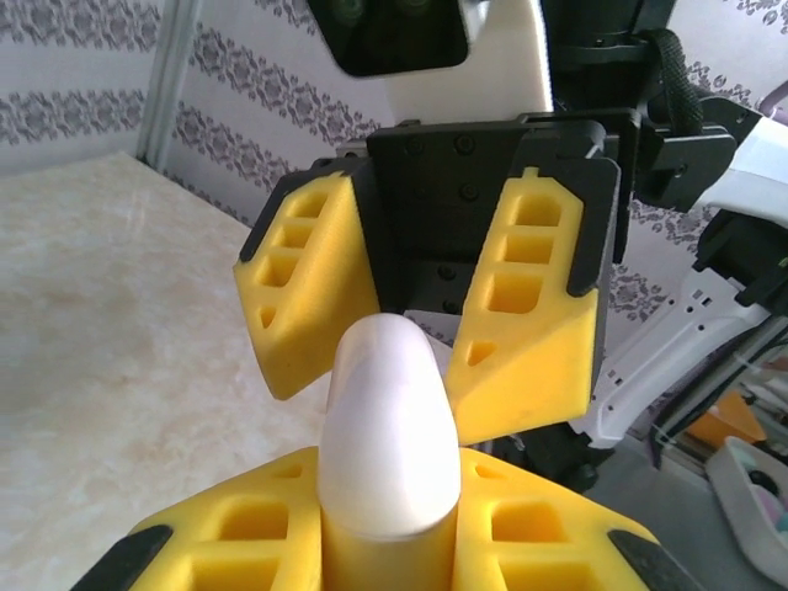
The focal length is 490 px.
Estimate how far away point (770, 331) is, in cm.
58.2
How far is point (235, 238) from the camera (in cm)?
77.0
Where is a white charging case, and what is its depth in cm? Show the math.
Location: (382, 418)
Opposite edges: (324, 426), (454, 426)
Size in the image = 454 - 324 = 130 px
Actual size ≈ 2.0 cm
Depth = focal length × actual size / size in the image = 490 × 2.0 / 130 = 7.5 cm
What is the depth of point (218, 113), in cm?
82.8
